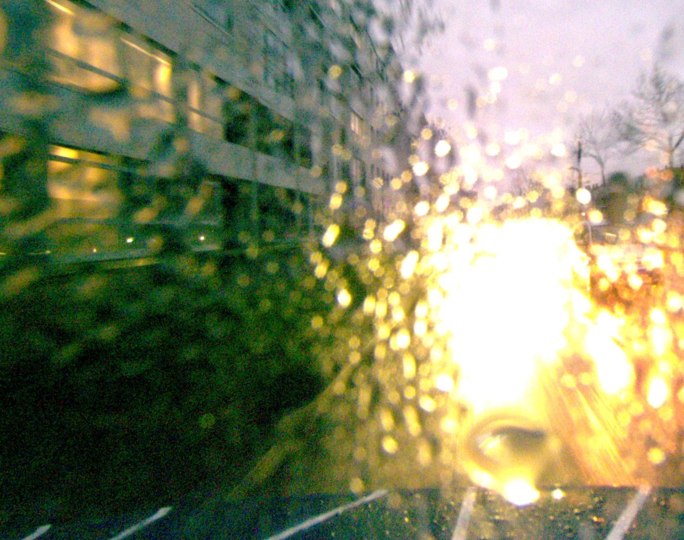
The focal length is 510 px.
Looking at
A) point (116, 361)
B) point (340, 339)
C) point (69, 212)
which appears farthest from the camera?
point (69, 212)

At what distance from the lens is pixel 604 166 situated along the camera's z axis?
33.1m

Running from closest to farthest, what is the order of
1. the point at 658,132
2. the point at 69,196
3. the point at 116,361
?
the point at 116,361
the point at 69,196
the point at 658,132

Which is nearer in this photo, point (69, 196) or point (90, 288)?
point (90, 288)

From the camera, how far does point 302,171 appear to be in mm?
28692

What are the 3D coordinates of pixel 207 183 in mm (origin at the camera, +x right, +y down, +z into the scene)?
(-4366, -3107, 19707)

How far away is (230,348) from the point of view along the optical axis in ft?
22.0

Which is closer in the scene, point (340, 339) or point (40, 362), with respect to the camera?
point (40, 362)

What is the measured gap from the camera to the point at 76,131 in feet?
45.4

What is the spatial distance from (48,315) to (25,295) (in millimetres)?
2759

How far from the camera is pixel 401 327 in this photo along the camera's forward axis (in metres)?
8.83

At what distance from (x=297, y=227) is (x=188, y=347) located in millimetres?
21863

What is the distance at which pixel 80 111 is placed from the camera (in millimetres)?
13923

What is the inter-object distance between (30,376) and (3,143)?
8.70m

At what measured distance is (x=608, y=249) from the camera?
36.4 ft

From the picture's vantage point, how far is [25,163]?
1261 centimetres

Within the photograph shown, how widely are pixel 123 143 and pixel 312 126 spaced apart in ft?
51.2

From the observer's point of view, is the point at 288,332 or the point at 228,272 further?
the point at 228,272

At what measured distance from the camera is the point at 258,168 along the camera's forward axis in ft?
76.3

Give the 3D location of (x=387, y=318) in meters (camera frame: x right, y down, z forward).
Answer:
(0.87, 0.82, 8.96)

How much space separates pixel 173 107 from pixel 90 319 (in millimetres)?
10572

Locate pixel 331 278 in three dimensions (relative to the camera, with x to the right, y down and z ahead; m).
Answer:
(-0.08, 0.19, 13.14)

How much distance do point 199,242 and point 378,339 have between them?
13.1 metres
